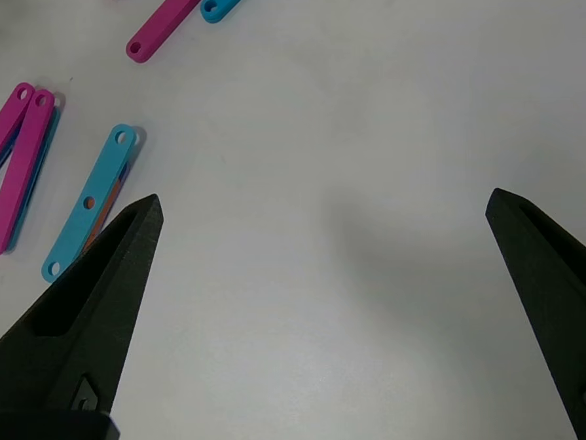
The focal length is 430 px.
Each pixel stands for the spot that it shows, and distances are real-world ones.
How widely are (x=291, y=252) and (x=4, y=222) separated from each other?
8.44 inches

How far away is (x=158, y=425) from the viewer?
0.26 m

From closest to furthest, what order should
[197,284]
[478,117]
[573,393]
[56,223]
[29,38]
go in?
[573,393] → [478,117] → [197,284] → [56,223] → [29,38]

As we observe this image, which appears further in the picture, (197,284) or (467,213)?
(197,284)

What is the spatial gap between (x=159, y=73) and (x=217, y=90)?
50 millimetres

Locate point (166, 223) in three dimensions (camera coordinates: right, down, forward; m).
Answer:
(-0.084, 0.003, 0.284)

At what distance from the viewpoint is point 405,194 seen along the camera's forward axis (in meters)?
0.25

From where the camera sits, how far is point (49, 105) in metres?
0.32

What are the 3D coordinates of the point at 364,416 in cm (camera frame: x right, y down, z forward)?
(3.9, 10.7, 23.0)

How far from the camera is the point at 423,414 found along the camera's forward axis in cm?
22.3

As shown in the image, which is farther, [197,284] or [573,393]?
[197,284]

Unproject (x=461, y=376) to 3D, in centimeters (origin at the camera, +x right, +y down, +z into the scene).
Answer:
(8.8, 8.2, 22.2)

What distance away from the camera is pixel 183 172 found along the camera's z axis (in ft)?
0.95

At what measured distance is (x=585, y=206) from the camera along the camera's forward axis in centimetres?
22.5

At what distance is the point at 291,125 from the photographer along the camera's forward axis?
0.28 meters

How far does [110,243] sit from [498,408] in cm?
20.8

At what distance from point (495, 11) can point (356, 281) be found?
18.3 centimetres

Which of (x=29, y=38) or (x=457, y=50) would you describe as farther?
(x=29, y=38)

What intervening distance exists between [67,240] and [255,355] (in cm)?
15.1

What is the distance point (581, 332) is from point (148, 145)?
0.919 ft

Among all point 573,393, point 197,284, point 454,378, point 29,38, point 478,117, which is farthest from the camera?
point 29,38

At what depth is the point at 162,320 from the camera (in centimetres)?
27.1

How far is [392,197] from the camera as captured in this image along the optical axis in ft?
0.82
